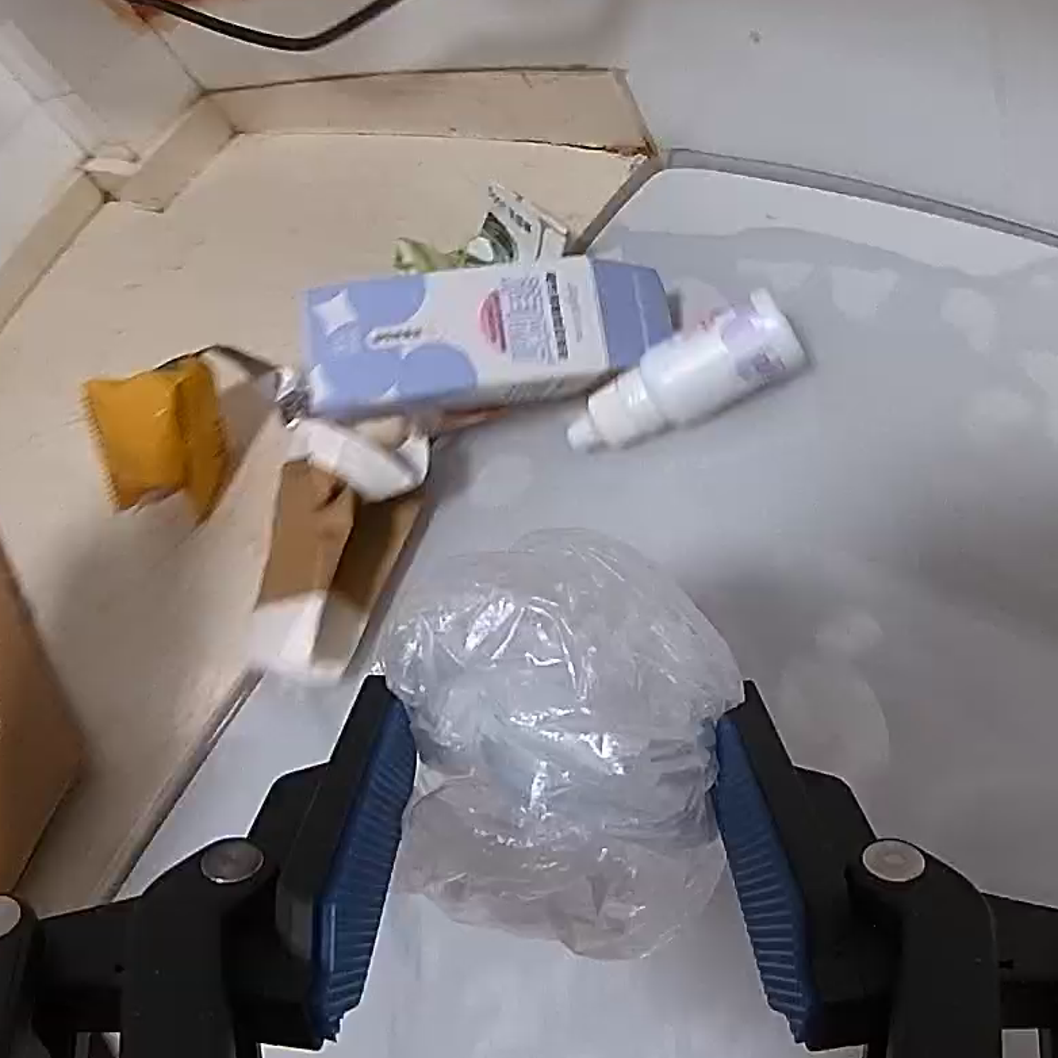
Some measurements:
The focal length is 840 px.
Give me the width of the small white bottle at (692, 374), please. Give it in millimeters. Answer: 25 millimeters
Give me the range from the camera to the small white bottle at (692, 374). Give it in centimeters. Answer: 22.6 centimeters
